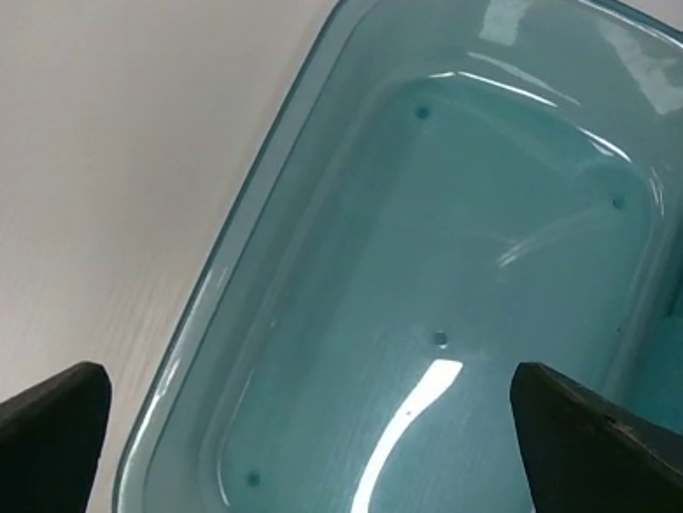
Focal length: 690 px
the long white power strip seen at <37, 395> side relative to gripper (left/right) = No long white power strip visible
